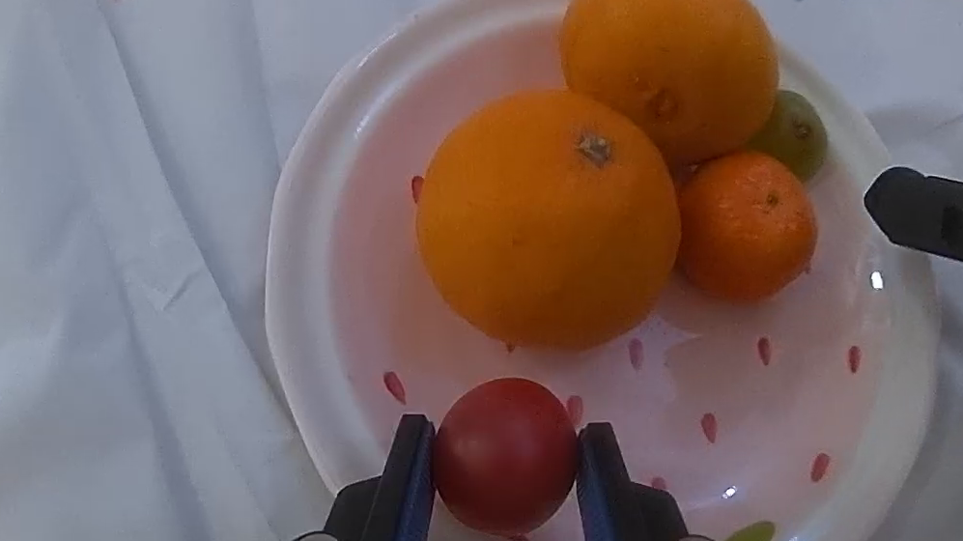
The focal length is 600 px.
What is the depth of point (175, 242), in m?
0.14
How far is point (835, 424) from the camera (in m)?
0.16
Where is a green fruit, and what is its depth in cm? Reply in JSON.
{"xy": [791, 136], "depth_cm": 15.8}
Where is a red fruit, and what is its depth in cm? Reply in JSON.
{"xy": [507, 450], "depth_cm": 10.6}
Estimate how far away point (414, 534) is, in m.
0.09
